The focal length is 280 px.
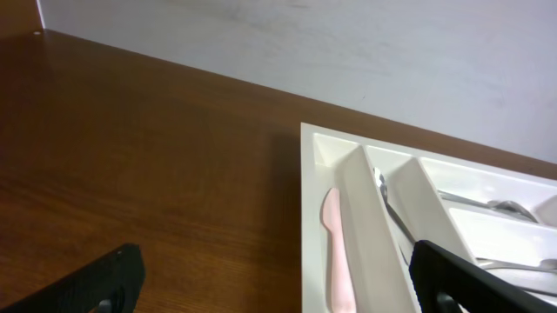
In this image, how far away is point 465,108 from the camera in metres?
0.597

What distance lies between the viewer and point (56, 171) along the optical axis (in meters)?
0.308

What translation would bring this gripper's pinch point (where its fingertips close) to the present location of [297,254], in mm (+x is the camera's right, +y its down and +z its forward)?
(19, 67, 197)

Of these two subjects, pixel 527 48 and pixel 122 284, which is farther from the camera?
pixel 527 48

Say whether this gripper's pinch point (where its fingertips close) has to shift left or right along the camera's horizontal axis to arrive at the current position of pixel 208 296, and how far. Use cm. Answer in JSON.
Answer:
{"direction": "left", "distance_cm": 5.9}

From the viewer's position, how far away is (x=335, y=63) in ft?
1.902

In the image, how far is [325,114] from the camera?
1.895ft

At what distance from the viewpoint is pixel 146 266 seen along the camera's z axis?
0.810 feet

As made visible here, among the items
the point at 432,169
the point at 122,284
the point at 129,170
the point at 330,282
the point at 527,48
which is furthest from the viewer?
the point at 527,48

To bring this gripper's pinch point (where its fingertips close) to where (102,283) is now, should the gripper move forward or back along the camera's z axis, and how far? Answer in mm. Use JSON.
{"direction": "back", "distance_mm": 21}

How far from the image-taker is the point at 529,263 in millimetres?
357

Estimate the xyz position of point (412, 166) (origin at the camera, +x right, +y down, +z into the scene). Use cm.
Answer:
(19.4, 1.4, 41.1)

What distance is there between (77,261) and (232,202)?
154 millimetres

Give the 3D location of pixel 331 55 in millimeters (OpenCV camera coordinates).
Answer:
(104, -207, 571)

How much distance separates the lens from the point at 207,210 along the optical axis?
31.2 cm

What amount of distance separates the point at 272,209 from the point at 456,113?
0.501 metres

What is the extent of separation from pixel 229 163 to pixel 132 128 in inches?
5.89

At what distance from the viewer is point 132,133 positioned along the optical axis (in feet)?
1.281

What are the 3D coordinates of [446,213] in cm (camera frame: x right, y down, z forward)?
(19.4, 6.6, 32.7)

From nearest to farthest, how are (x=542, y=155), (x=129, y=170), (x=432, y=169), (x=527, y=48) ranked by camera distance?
(x=129, y=170) → (x=432, y=169) → (x=527, y=48) → (x=542, y=155)

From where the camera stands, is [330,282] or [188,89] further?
[188,89]

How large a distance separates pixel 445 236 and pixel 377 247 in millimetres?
92

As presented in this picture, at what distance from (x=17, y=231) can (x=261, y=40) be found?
1.586 feet

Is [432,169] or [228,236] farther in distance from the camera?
[432,169]

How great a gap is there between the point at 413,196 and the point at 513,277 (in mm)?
139

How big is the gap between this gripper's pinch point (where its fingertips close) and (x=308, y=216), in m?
0.179

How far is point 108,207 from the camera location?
0.286 metres
